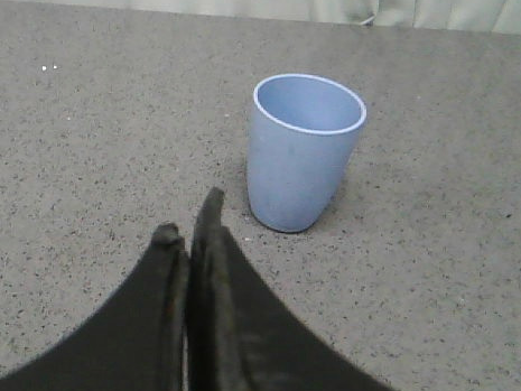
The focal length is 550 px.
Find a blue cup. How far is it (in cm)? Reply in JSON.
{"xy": [307, 119], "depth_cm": 43.0}
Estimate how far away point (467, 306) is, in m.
0.382
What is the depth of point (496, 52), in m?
0.743
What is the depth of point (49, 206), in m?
0.427
